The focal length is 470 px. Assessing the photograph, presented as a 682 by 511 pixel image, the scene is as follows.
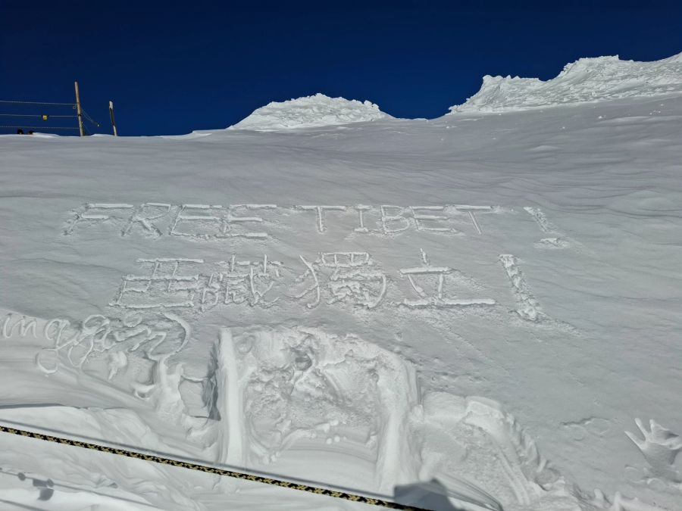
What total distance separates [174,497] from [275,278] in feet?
6.36

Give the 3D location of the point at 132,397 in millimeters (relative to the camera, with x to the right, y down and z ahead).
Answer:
(-1260, 858, 2855)

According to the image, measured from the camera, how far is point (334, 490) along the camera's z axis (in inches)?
94.9

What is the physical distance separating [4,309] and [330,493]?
279 cm

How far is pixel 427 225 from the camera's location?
15.8 ft

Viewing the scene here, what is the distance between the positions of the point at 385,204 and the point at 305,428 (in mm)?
3035

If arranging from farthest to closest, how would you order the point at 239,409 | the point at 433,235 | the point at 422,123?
the point at 422,123 → the point at 433,235 → the point at 239,409

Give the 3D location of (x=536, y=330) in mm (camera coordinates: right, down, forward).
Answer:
(1421, 544, 3422)

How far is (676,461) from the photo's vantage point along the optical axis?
2.52 m

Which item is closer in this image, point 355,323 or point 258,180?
point 355,323

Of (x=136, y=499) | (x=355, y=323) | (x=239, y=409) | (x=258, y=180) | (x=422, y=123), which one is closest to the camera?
(x=136, y=499)

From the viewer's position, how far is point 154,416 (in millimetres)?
2744

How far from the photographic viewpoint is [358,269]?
4.07 m

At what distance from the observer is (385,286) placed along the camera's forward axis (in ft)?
12.6

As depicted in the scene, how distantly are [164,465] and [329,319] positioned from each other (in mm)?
1457

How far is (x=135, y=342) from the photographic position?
319cm

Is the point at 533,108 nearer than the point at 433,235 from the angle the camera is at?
No

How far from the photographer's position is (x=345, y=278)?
3.94 m

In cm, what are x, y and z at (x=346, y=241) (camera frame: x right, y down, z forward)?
(5, -13, 448)

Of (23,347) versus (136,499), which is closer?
(136,499)

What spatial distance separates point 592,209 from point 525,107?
8.58 metres

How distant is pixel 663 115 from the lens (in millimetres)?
8922

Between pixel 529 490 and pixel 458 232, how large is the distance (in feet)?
8.83
